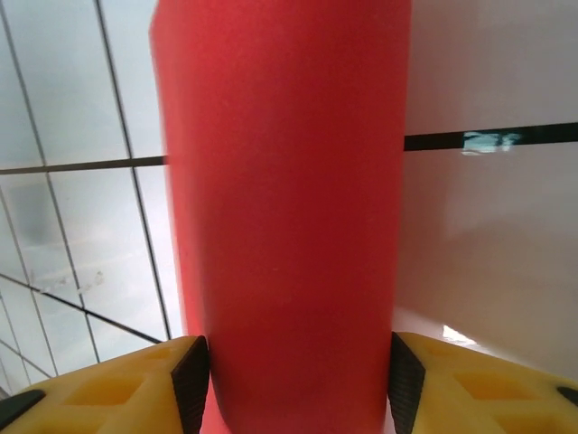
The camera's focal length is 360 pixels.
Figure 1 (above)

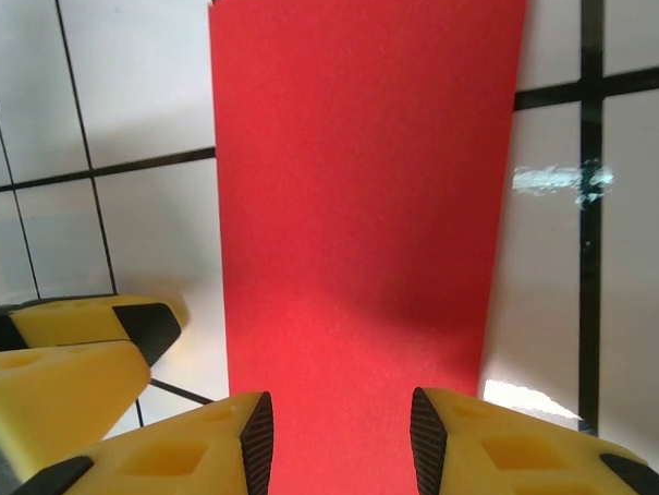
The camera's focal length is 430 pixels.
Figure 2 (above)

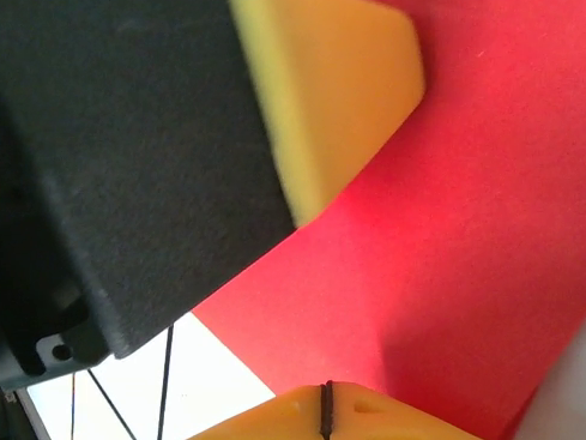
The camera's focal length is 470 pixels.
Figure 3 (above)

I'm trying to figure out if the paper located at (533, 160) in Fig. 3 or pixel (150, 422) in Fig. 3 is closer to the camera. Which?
Going with the paper located at (533, 160) in Fig. 3.

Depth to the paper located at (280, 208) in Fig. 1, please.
Its depth is about 0.071 metres.

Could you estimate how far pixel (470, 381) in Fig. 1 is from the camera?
0.069 metres or so.

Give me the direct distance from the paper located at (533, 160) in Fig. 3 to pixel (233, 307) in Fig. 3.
Around 0.097 metres, point to point.

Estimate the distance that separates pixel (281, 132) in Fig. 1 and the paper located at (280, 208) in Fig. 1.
I'd say 0.015 metres.

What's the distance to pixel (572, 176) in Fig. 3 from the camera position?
I'd say 0.071 metres.

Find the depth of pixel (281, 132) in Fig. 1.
That's 0.067 metres.

